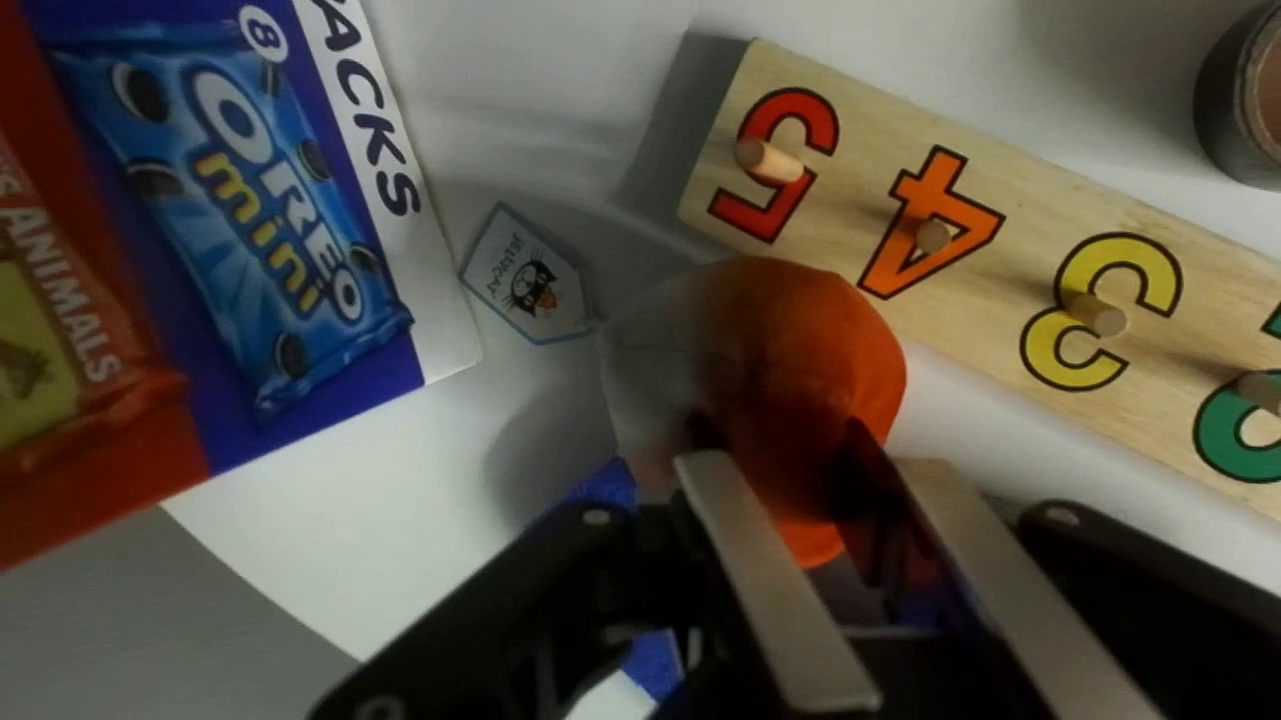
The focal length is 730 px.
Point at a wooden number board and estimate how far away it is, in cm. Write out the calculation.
Location: (961, 270)
Edge pixels: (971, 368), (1068, 172)
Size in pixels = √((1068 − 971)² + (368 − 172)²) = 219 px
Physical size ≈ 5.5 cm
Depth = focal length × physical size / size in pixels = 730 × 5.5 / 219 = 18.3 cm
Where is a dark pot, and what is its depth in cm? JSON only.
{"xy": [1240, 110], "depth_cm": 15.7}
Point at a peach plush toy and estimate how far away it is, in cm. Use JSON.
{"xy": [815, 319], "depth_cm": 15.2}
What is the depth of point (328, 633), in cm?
32.8
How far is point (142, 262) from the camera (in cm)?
15.7
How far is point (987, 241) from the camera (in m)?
0.192
